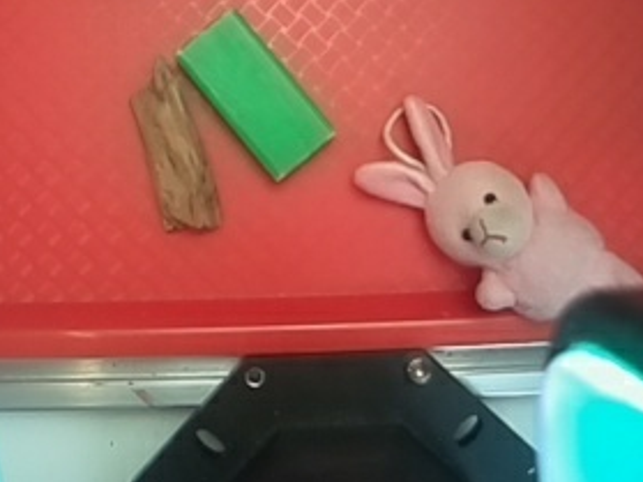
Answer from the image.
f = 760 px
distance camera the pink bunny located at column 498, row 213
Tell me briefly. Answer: 26.3 centimeters from the camera.
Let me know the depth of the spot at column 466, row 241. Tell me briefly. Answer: It's about 27.0 centimeters away.
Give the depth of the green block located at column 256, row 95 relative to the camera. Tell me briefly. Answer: The camera is 27.3 centimeters from the green block located at column 256, row 95.
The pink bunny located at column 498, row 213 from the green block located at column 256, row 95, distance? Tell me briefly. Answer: Roughly 9.5 centimeters in a straight line.
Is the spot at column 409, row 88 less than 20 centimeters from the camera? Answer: Nope.
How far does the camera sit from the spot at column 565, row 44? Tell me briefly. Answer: About 29.4 centimeters from the camera.
